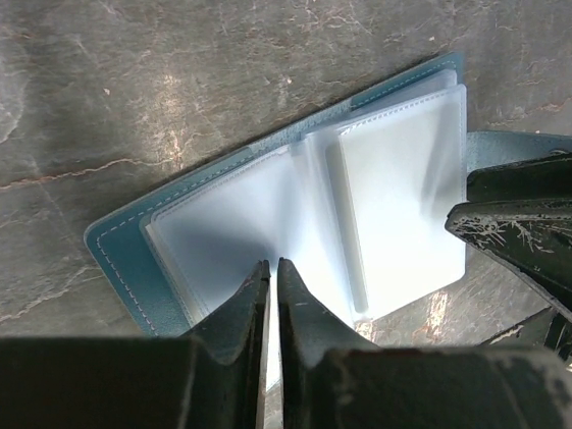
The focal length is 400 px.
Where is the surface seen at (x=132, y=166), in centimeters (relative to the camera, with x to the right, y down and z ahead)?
(-4.5, -1.4, 11.7)

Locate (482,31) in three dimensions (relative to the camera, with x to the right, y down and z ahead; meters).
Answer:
(0.087, -0.081, 0.178)

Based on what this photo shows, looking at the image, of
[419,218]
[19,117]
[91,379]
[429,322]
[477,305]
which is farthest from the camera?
[477,305]

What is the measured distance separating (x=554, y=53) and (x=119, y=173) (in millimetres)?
227

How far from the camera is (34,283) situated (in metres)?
0.113

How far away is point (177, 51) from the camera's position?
11.3 cm

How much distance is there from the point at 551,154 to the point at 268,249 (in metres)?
0.127

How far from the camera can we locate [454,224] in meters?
0.158

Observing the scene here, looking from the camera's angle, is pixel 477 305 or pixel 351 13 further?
pixel 477 305

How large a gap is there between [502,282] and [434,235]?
13.1 centimetres

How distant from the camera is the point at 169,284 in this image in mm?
131

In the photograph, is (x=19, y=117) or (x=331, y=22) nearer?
(x=19, y=117)

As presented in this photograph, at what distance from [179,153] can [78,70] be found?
0.035 metres

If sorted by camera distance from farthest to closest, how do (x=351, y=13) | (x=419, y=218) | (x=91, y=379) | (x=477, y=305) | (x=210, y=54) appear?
(x=477, y=305)
(x=419, y=218)
(x=351, y=13)
(x=210, y=54)
(x=91, y=379)

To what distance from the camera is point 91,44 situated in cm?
10.1

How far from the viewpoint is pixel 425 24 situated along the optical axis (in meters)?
0.159

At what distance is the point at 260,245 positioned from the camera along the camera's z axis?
14.3 cm

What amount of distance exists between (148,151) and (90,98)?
0.069 feet

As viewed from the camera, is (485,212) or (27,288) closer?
(27,288)

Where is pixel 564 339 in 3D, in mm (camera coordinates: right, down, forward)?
(249, 112, 358)

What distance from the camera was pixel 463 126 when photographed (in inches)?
6.47

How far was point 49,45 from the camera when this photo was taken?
0.097 metres

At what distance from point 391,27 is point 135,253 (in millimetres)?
122
